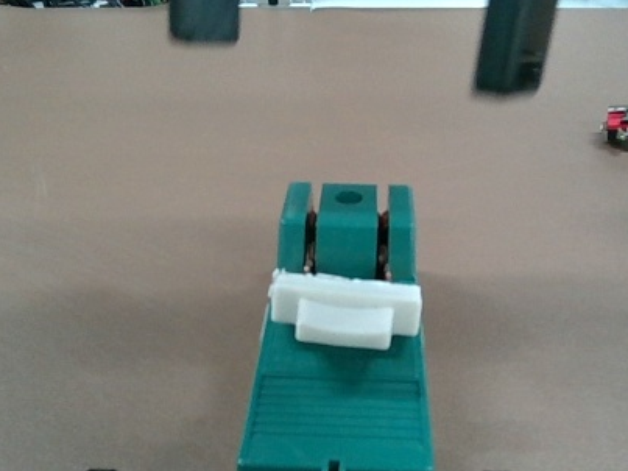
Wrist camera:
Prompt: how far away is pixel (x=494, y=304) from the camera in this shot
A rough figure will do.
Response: 22 cm

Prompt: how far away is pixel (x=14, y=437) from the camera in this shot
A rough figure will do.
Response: 17 cm

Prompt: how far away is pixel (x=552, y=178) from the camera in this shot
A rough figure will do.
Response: 31 cm

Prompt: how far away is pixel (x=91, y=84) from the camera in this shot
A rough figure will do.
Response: 46 cm

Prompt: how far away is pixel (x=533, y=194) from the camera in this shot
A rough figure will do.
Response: 30 cm

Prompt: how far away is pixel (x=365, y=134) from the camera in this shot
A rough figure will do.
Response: 36 cm

